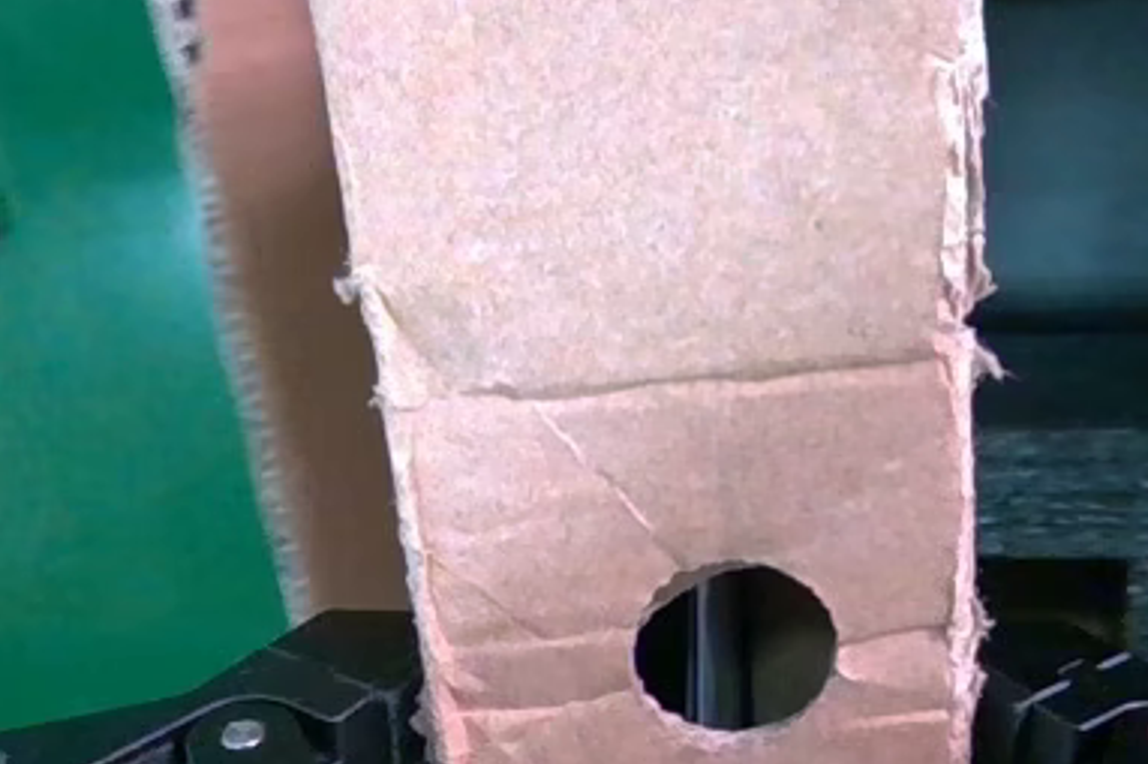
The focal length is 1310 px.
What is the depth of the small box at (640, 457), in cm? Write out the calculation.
True span ≈ 5.2 cm
Opposite edges: (393, 463), (973, 451)
Span in the image = √((973 - 393)² + (463 - 451)²) = 580 px
Distance = focal length · true span / span in the image = 1310 · 5.2 / 580 = 11.7 cm
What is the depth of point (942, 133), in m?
0.107
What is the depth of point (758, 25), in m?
0.106
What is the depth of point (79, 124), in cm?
112.8
